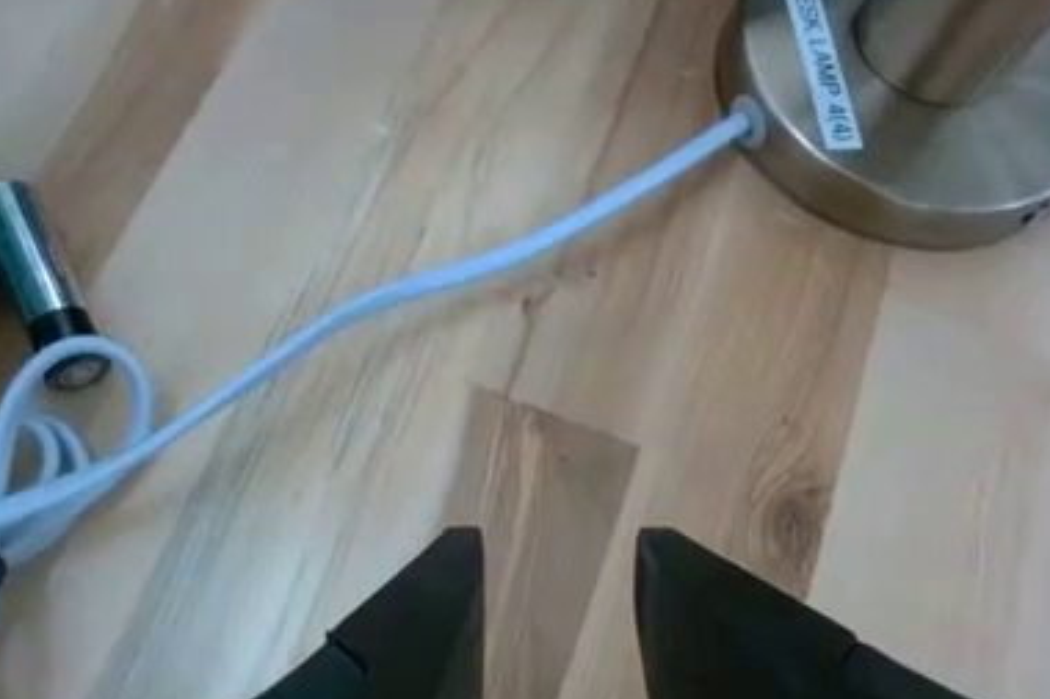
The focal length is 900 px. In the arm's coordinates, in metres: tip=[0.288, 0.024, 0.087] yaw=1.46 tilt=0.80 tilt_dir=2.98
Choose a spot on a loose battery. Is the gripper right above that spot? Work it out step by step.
Loose battery: at (31, 255)
Where the gripper would land: (504, 690)
Offset right in the picture ≈ -0.104 m
Offset up in the picture ≈ 0.087 m
Picture right, in the arm's axes = (cos(yaw), sin(yaw)) = (cos(1.46), sin(1.46)) = (0.111, 0.994)
Picture up, in the arm's axes = (-sin(yaw), cos(yaw)) = (-0.994, 0.111)
Move = offset right × picture right + offset up × picture up = -0.104 × (0.111, 0.994) + 0.087 × (-0.994, 0.111) = (-0.098, -0.094) m
Goal = tip + move = (0.288, 0.024) + (-0.098, -0.094) = (0.190, -0.070) m
Length of the move = √((-0.098)² + (-0.094)²) = 0.136 m
Lined up (within 0.02 m)? 0.136 ≥ 0.02, so no
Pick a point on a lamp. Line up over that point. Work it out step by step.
Lamp: at (935, 70)
Where the gripper would land: (504, 690)
Offset right in the picture ≈ 0.099 m
Offset up in the picture ≈ 0.133 m
Picture right, in the arm's axes = (cos(yaw), sin(yaw)) = (cos(1.46), sin(1.46)) = (0.111, 0.994)
Picture up, in the arm's axes = (-sin(yaw), cos(yaw)) = (-0.994, 0.111)
Move = offset right × picture right + offset up × picture up = 0.099 × (0.111, 0.994) + 0.133 × (-0.994, 0.111) = (-0.121, 0.113) m
Goal = tip + move = (0.288, 0.024) + (-0.121, 0.113) = (0.167, 0.137) m
Length of the move = √((-0.121)² + 0.113²) = 0.166 m
Already lined up (within 0.02 m)? 0.166 ≥ 0.02, so no
